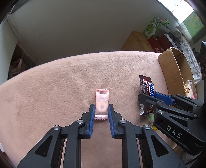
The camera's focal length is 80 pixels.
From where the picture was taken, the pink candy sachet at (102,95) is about 126 mm away.
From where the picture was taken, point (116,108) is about 131 mm away.
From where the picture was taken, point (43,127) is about 99 mm away.
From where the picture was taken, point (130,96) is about 141 mm away.
